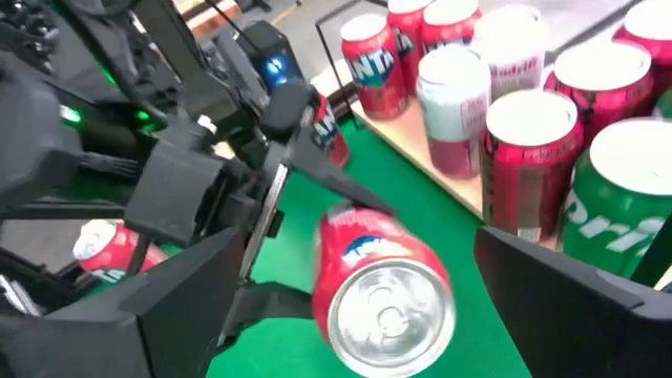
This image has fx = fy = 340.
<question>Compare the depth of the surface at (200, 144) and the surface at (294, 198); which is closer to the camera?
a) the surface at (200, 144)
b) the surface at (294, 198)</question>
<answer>a</answer>
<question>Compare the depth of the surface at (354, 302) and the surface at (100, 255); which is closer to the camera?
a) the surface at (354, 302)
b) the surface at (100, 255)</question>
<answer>a</answer>
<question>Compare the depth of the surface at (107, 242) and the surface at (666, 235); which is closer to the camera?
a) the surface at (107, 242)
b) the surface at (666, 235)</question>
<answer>b</answer>
